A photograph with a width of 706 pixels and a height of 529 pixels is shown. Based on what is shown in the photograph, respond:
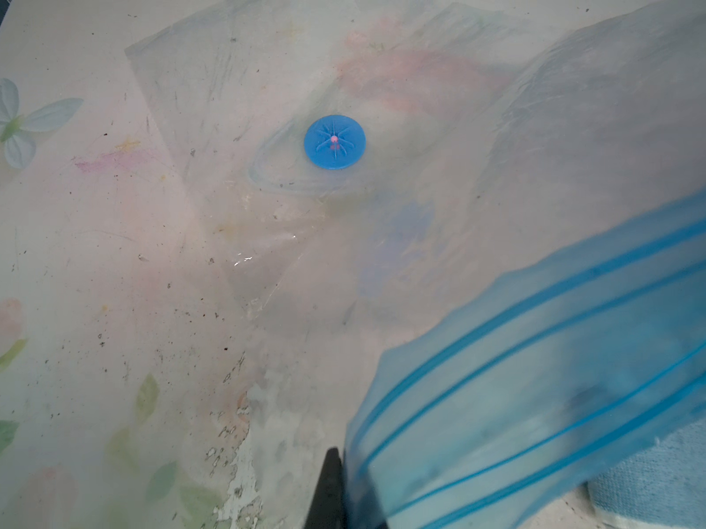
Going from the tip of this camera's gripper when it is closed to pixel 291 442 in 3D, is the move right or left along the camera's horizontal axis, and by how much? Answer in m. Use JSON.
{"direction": "left", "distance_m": 0.038}

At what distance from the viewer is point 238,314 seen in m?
0.218

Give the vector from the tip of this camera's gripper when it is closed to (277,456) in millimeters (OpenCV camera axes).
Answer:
(-47, 62, 95)

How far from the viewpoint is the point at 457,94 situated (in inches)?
11.20

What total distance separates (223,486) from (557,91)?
0.401 meters

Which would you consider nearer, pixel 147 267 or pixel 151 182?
pixel 147 267

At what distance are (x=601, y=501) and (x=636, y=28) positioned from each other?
389 millimetres

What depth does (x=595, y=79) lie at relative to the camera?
0.945ft

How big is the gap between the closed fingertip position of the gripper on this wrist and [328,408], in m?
0.111

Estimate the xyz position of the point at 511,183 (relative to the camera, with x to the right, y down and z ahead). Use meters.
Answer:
(0.130, -0.061, 0.253)

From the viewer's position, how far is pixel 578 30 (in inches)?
12.22

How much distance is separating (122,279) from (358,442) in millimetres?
213

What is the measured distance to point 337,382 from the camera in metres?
0.202

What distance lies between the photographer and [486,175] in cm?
25.6

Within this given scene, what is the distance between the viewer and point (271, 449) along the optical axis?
188mm

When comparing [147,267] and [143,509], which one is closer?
[143,509]

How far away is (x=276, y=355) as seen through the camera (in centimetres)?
20.8

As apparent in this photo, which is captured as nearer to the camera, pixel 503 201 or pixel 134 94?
pixel 503 201

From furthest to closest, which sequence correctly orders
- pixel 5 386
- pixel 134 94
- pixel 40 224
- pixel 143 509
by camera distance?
pixel 134 94 → pixel 40 224 → pixel 5 386 → pixel 143 509

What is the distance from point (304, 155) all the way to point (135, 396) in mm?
216

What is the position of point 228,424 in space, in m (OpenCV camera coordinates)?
(-0.084, 0.102, 0.193)

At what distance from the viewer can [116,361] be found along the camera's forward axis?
8.12 inches

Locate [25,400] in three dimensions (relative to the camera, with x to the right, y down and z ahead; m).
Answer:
(-0.232, 0.090, 0.197)

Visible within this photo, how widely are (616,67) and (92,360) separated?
0.498m

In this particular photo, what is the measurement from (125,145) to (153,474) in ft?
0.839

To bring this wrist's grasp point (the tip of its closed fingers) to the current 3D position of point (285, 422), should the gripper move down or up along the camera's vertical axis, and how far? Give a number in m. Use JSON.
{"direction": "down", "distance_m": 0.044}

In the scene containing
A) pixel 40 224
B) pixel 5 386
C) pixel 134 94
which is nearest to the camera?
pixel 5 386
